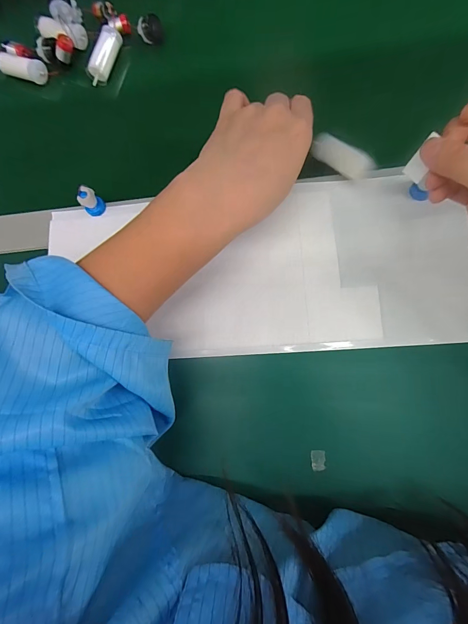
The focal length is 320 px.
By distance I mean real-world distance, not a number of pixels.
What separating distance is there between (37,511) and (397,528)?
22.2 centimetres

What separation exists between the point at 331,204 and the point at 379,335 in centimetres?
12.1

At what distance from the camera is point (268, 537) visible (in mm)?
188

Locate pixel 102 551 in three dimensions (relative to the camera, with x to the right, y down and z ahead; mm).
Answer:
(-67, 121, 163)

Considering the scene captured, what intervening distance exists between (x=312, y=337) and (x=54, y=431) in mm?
192

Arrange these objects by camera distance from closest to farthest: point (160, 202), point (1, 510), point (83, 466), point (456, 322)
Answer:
point (1, 510) < point (83, 466) < point (160, 202) < point (456, 322)

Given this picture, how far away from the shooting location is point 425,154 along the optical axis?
0.210m

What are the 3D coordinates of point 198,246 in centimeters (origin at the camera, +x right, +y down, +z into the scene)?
(-2.3, -4.2, 20.3)

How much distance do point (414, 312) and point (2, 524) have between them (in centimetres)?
29.9

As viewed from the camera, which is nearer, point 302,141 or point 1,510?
point 1,510

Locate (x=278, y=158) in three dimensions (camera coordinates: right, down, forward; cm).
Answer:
(2.9, -10.1, 21.2)

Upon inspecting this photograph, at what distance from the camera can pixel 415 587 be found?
16.5 cm

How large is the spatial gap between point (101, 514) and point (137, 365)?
0.266 ft

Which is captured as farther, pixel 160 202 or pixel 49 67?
pixel 49 67

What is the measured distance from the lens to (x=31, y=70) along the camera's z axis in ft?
1.118

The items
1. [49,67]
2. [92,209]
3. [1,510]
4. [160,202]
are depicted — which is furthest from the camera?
[49,67]

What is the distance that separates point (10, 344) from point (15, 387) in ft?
0.083

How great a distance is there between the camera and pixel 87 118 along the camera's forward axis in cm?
39.6

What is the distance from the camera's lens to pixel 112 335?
191 millimetres

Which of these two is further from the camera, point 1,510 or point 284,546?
point 284,546

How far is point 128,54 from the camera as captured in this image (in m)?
0.365

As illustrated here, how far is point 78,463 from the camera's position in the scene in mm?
179

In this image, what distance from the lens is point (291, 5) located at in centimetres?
45.7
